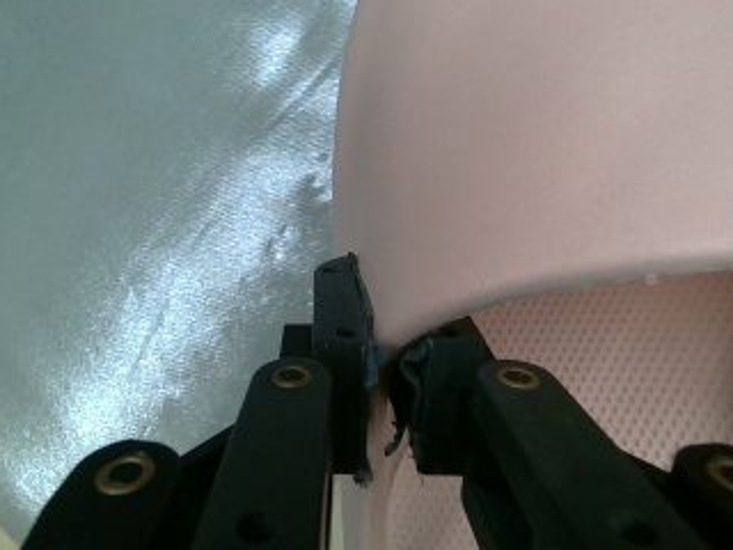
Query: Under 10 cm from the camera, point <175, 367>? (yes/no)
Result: No.
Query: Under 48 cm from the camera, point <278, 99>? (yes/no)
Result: Yes.
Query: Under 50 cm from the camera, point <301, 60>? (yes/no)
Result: Yes.
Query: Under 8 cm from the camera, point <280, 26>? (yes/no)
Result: No.
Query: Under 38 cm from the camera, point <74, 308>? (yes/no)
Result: Yes.
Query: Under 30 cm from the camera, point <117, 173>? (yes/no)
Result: Yes.
